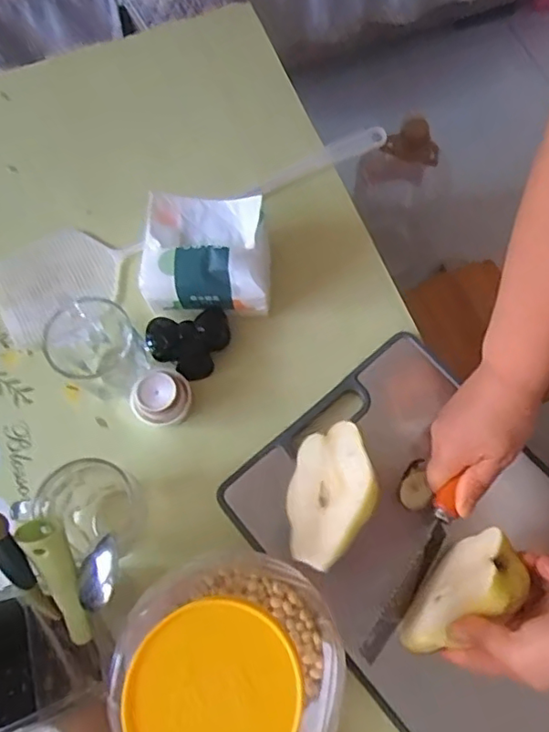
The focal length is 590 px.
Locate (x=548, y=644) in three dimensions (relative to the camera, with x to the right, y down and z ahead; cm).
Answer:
(16.9, 17.1, 36.1)

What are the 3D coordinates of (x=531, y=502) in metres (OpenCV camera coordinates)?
(0.360, 0.191, 0.813)

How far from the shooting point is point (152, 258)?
0.560m

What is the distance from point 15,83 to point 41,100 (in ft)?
0.105

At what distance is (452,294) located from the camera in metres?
0.799

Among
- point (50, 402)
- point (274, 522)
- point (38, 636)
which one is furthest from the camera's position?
point (50, 402)

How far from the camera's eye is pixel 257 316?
23.33 inches

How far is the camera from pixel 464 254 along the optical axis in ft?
3.738

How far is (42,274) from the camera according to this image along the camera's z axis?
2.037ft

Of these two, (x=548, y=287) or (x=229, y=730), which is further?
(x=548, y=287)

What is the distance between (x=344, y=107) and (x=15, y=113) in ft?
2.691

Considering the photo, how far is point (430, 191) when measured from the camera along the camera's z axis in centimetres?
113.0

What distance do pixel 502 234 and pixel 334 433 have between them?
782mm

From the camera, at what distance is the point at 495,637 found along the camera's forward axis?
0.385 m

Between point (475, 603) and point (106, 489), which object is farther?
point (106, 489)

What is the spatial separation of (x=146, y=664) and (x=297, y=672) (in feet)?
0.276

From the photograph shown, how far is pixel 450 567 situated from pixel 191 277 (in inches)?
13.12

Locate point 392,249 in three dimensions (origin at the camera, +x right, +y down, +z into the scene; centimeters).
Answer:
(23.9, -23.7, 116.4)

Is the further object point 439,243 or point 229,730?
point 439,243

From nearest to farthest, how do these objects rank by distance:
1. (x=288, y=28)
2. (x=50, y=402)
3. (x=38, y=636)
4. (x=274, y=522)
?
1. (x=38, y=636)
2. (x=274, y=522)
3. (x=50, y=402)
4. (x=288, y=28)

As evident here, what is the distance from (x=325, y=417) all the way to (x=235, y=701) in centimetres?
26.9

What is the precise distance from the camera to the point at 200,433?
1.871 feet

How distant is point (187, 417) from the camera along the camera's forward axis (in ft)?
1.874
